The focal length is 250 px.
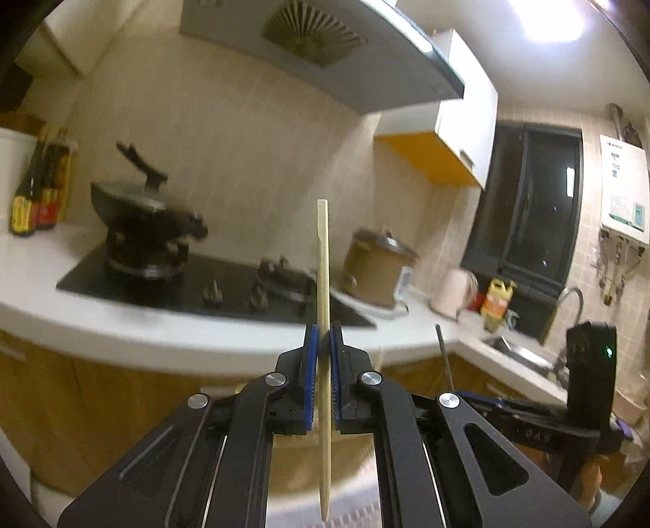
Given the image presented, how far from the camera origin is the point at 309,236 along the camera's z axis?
1030 mm

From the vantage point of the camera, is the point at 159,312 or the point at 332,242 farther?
the point at 332,242

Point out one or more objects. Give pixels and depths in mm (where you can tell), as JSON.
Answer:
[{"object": "pale wooden chopstick", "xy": [324, 260]}, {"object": "sink", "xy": [516, 349], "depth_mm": 899}]

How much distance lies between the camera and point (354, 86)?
75.1cm

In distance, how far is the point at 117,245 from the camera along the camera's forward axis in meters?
0.437

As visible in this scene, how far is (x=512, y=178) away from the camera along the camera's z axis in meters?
1.226

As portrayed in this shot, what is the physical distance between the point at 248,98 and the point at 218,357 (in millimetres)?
843

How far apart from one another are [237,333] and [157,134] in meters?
0.716

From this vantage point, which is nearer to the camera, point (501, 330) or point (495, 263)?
point (501, 330)

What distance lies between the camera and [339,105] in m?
0.895

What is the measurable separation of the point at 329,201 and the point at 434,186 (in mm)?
725

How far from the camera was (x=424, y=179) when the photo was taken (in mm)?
1290

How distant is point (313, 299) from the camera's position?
67.5cm

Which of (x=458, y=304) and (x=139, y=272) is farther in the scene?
(x=458, y=304)

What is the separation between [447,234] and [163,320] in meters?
1.316

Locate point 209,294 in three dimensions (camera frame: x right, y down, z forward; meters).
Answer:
(-0.217, 0.047, 0.434)

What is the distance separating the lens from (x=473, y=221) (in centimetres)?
143.9

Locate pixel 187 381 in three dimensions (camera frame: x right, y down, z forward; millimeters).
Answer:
(-211, 173, 313)
